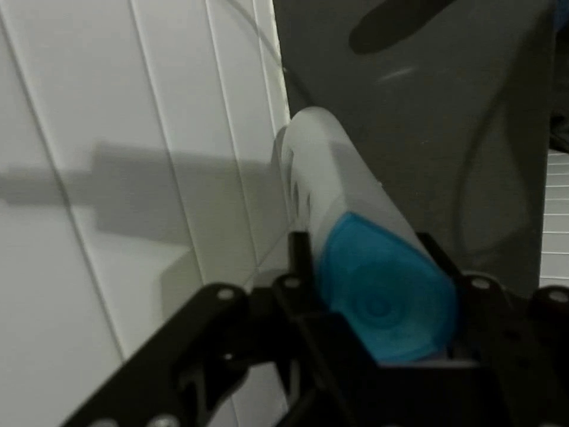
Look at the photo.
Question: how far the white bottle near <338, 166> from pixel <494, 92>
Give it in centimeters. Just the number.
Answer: 21.9

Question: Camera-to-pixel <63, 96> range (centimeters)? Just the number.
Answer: 18.5

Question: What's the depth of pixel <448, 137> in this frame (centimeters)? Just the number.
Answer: 37.4

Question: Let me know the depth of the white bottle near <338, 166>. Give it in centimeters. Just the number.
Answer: 19.9

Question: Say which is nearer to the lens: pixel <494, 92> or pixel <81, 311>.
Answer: pixel <81, 311>

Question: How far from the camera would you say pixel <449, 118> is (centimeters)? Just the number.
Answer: 36.8

